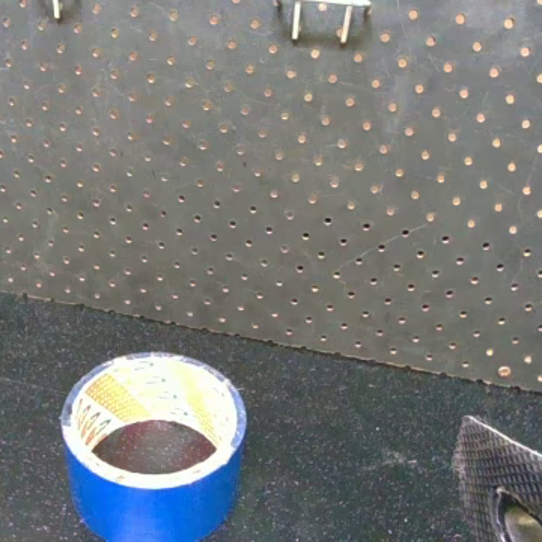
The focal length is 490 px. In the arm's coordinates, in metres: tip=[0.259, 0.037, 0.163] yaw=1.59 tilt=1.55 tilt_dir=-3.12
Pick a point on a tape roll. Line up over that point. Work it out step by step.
Tape roll: pixel (154, 443)
Spot straight below the gripper: below the image
Error right in the image ~ -0.032 m
Error up in the image ~ 0.130 m
Image right, in the arm's axes = (cos(yaw), sin(yaw)) = (cos(1.59), sin(1.59)) = (-0.019, 1.000)
Image up, in the arm's axes = (-sin(yaw), cos(yaw)) = (-1.000, -0.019)
Move = error right * image right + error up * image up = -0.032 * (-0.019, 1.000) + 0.130 * (-1.000, -0.019) = (-0.129, -0.034) m
Target = tip + move = (0.259, 0.037) + (-0.129, -0.034) = (0.130, 0.003) m
Distance to move = sqrt((-0.129)**2 + (-0.034)**2) = 0.133 m
Lined up to begin with (within 0.02 m)? 0.133 >= 0.02, so no
